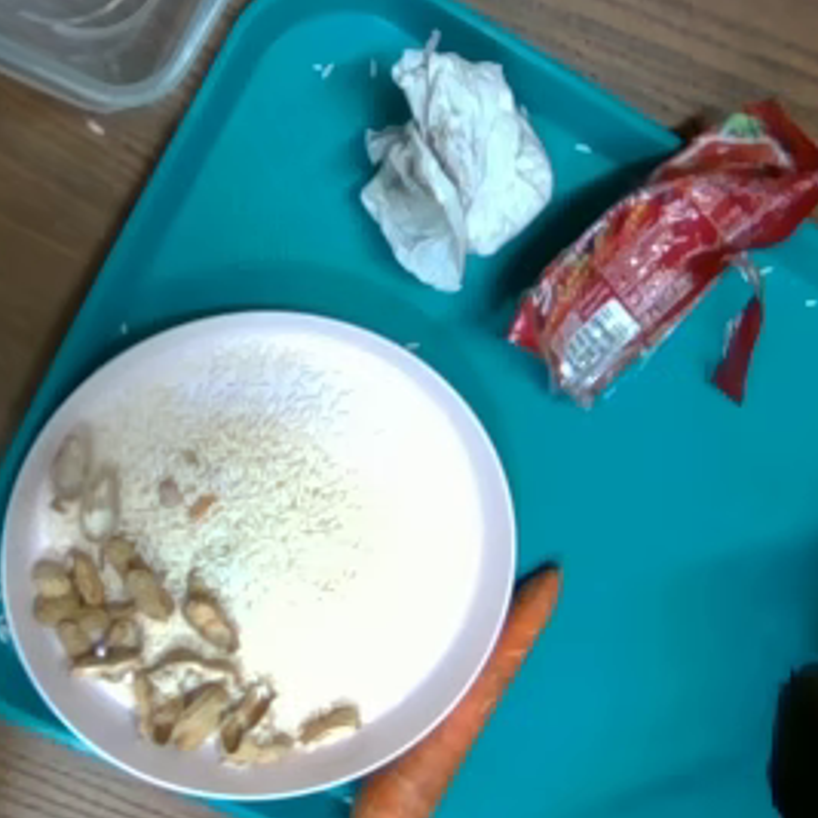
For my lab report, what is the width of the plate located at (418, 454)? 7 inches
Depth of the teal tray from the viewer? 16 inches
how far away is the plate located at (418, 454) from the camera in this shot 15 inches
